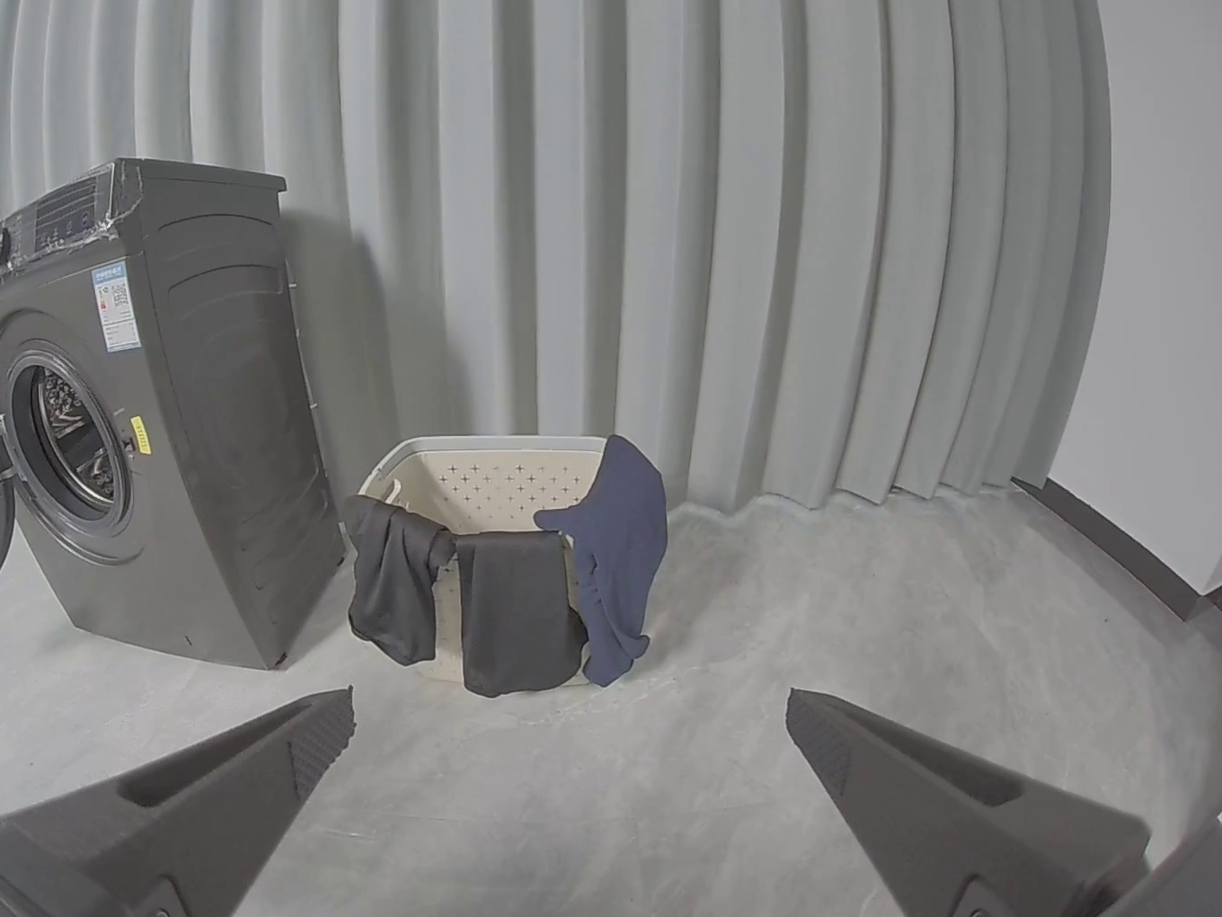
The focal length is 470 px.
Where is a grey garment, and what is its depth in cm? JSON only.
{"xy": [524, 641], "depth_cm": 60.6}
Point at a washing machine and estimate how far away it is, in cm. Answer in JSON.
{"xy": [128, 415], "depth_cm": 50.4}
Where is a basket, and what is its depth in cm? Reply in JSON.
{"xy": [464, 483], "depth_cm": 84.3}
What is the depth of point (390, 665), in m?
0.78
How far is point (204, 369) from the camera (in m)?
0.58
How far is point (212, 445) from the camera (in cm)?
60.6
